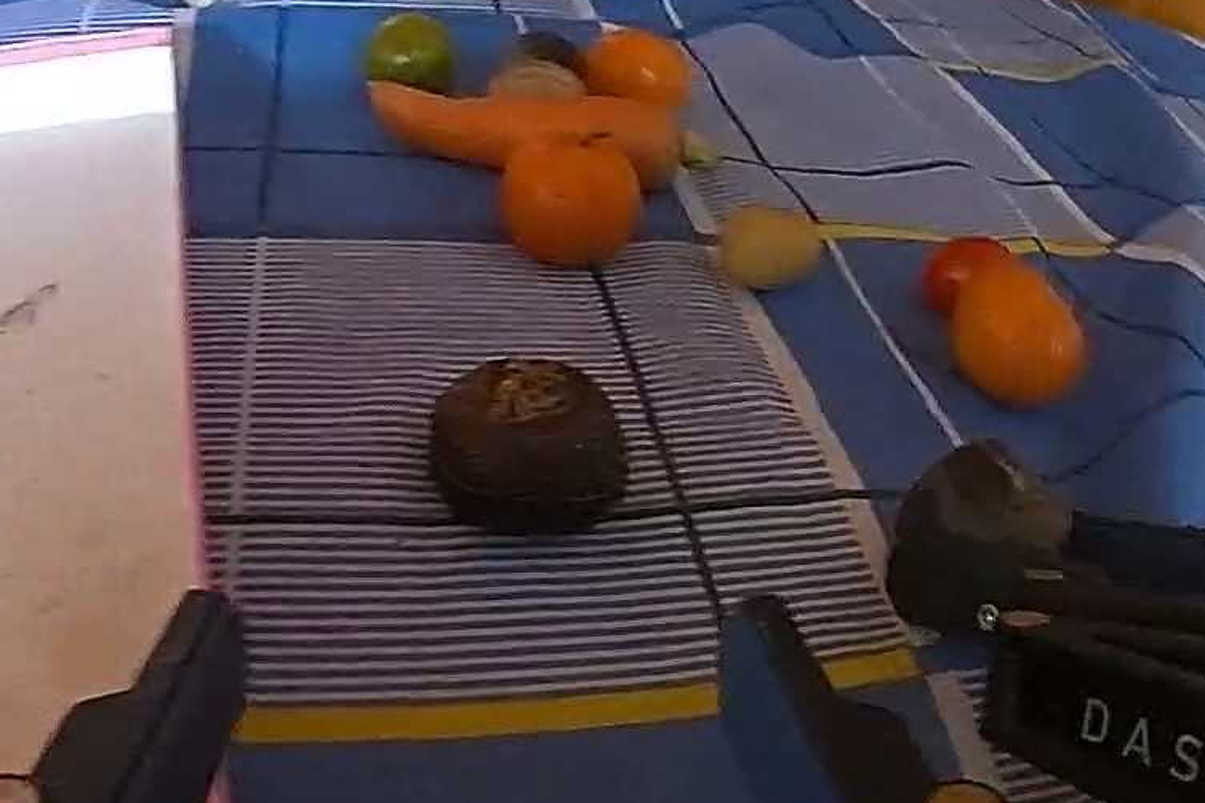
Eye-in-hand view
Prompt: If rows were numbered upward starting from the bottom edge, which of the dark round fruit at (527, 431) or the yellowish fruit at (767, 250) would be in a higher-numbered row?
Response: The yellowish fruit

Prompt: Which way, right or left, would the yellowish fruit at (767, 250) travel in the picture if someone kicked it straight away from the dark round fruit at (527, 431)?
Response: Right

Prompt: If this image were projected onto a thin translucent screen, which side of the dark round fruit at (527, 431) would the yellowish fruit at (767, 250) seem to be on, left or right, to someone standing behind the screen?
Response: Left

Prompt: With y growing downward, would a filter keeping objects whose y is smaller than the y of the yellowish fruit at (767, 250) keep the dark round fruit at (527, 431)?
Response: No

